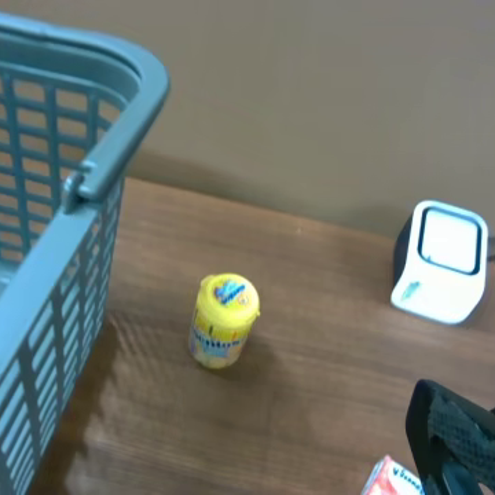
Query: Along the approach direction, how far must the gripper still advance to reach the can located at (227, 307) in centimeters?
Result: Something like 26.0 centimeters.
Query: Does the can located at (227, 307) appear on the right-hand side relative to the gripper?
Result: Yes
